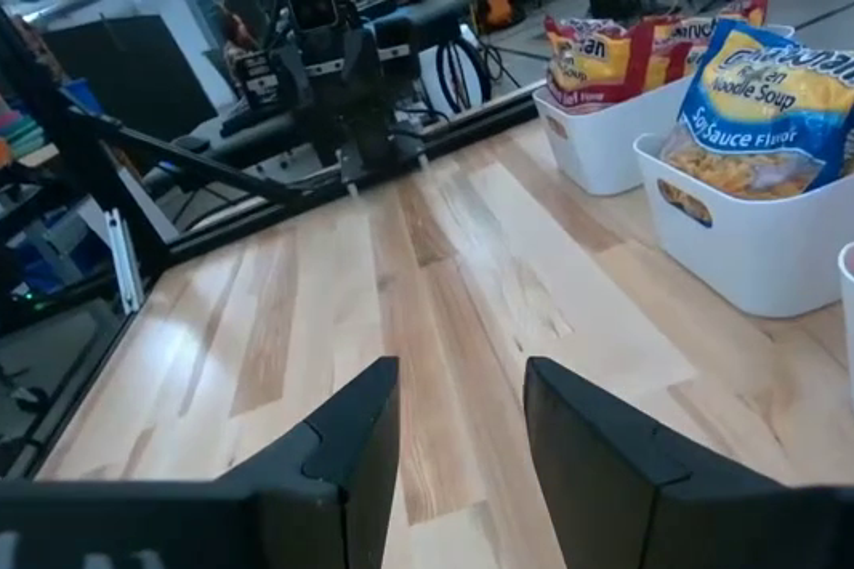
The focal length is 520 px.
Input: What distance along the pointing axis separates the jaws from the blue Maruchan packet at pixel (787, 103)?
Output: 6.7 in
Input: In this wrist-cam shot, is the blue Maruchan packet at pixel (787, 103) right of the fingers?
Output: yes
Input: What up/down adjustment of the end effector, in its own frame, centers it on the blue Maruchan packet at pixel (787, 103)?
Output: up by 2.1 in
